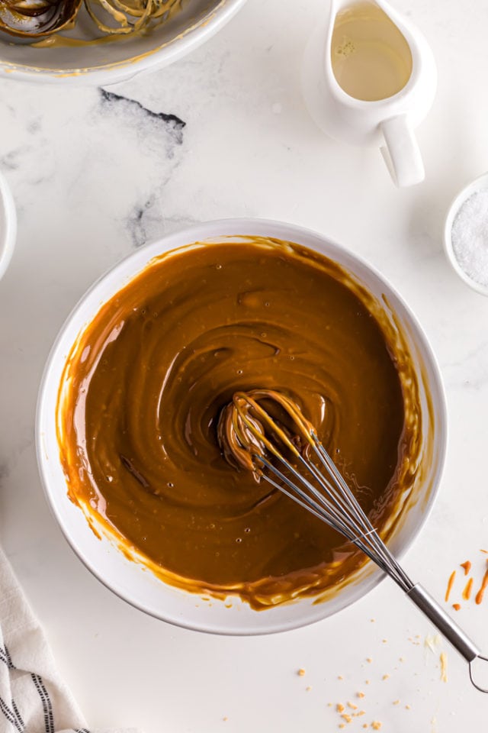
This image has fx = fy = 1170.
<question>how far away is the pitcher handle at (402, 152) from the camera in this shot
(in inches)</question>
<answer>Approximately 25.1 in.</answer>
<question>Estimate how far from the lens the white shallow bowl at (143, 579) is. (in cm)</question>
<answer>About 66.6 cm from the camera.</answer>
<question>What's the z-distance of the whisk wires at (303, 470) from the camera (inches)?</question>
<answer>Depth: 26.4 in.</answer>
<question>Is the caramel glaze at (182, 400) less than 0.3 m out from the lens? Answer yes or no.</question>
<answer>No.</answer>
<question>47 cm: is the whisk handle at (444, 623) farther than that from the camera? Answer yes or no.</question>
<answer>Yes.</answer>
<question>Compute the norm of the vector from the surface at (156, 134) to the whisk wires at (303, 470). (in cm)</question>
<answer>roughly 21.3 cm</answer>
